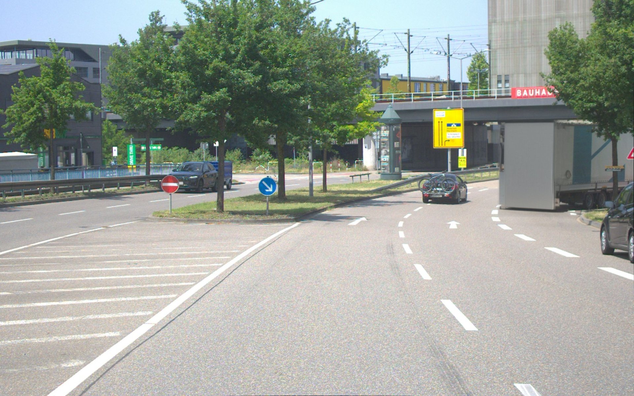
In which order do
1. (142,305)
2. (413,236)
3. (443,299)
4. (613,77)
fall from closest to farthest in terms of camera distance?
(142,305), (443,299), (413,236), (613,77)

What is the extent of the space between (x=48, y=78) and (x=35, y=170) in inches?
206

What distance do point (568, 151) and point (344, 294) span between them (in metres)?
36.4

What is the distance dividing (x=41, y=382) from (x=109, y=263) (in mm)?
11074

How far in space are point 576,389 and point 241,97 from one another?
30208mm

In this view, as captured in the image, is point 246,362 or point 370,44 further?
point 370,44

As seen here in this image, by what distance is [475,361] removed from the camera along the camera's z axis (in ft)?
31.5

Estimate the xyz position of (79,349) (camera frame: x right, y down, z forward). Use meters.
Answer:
(-2.06, 1.35, 9.88)

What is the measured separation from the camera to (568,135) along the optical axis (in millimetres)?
49637

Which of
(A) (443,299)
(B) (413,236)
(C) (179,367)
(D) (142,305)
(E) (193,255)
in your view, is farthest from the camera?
(B) (413,236)

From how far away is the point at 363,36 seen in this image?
51.1 m

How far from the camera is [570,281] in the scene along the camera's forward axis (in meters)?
17.6

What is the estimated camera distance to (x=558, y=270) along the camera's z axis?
19.7 metres

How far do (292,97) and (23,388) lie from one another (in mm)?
28861

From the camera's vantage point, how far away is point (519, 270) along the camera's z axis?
1979 centimetres

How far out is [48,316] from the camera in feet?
39.7

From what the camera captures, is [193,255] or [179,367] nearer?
[179,367]

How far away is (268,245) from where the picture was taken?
80.9 feet

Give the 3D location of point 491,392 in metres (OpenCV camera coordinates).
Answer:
(1.29, 1.43, 8.23)

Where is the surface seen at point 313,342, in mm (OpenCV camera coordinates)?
(-12, 1377, 10547)

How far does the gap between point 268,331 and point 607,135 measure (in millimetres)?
36886

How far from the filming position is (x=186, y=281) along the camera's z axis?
1631 cm

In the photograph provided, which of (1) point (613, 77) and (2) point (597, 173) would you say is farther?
(2) point (597, 173)
